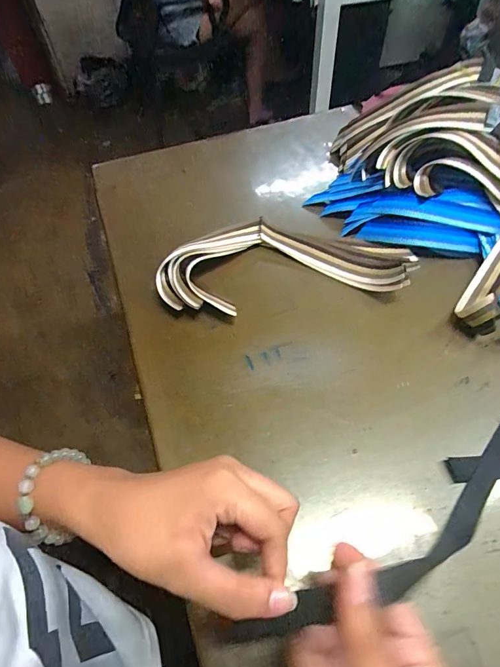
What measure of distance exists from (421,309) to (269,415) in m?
0.198

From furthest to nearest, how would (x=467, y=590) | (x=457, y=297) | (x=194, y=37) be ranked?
(x=194, y=37), (x=457, y=297), (x=467, y=590)

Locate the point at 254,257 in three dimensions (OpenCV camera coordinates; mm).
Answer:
(6, -89, 443)

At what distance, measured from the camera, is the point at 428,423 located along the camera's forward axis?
31.6cm

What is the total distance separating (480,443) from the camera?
0.301 metres

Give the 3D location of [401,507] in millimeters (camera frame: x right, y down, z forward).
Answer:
(116, 133, 276)

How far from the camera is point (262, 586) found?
17.8 cm

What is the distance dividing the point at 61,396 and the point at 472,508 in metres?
0.370

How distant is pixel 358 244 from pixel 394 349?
0.471 ft

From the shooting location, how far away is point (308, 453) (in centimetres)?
30.5

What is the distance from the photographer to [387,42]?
1291 millimetres

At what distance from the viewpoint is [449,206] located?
41.6cm

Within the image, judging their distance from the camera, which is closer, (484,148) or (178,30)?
(484,148)

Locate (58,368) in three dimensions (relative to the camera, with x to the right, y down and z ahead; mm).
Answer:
(-181, 34, 355)

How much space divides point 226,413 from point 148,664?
0.711 feet

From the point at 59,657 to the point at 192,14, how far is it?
2.222 meters

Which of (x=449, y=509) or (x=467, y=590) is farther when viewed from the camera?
(x=449, y=509)

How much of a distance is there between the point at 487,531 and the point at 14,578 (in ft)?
1.003

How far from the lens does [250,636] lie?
0.235 m

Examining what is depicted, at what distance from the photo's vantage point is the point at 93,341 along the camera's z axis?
359mm

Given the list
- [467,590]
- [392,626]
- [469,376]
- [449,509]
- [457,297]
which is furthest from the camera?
[457,297]

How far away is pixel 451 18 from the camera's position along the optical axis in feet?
4.234

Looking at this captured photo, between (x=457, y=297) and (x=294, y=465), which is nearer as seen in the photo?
(x=294, y=465)
